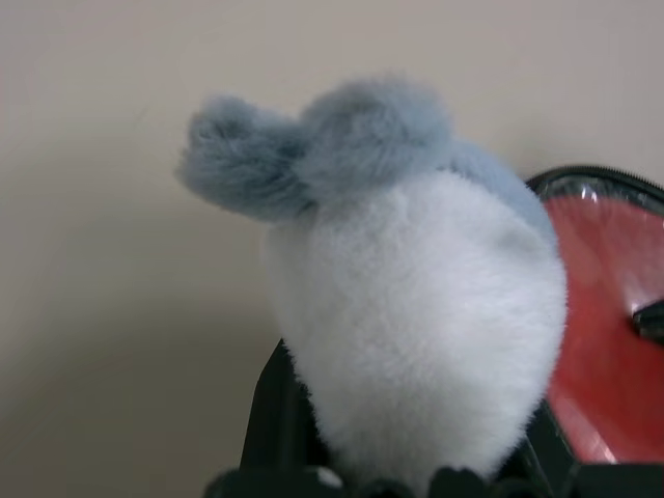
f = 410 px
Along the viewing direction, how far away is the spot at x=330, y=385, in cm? Approx. 6.1 centimetres.
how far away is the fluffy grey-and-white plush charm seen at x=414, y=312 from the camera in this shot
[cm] Approx. 5.7 centimetres.
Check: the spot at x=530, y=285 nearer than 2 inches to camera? No.
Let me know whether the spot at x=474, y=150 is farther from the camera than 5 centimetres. Yes.
